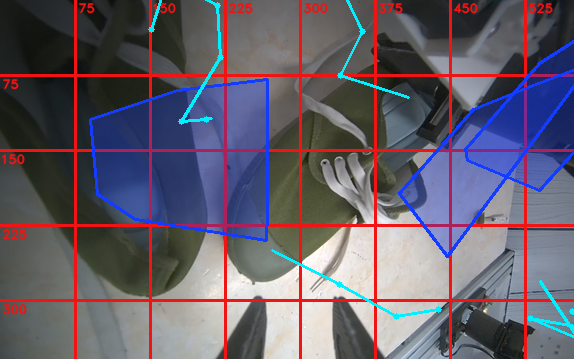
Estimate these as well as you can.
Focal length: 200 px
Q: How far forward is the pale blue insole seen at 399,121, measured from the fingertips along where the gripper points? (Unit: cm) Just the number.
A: 11.3
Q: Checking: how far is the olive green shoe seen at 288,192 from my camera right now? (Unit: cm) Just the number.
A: 16.4
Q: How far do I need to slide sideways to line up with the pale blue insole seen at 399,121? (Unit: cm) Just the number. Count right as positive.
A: 9.0
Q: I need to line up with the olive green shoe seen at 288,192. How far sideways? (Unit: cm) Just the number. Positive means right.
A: -0.4
